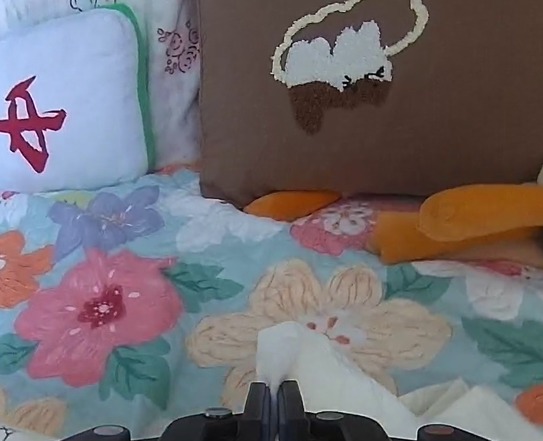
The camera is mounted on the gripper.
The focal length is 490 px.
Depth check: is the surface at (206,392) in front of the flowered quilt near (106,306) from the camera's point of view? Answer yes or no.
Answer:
yes
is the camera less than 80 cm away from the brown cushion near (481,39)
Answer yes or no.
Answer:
yes
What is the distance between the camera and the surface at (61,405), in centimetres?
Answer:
Along the camera's viewing axis, the surface at (61,405) is 27.0 cm out.
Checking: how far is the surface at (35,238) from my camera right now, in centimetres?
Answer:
Measured from the camera, the surface at (35,238) is 48.4 cm away.
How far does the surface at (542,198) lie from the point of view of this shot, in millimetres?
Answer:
From the viewpoint of this photo, the surface at (542,198) is 322 mm away.
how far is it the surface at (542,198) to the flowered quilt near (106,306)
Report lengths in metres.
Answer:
Measured point to point, the surface at (542,198) and the flowered quilt near (106,306) are 0.337 m apart.
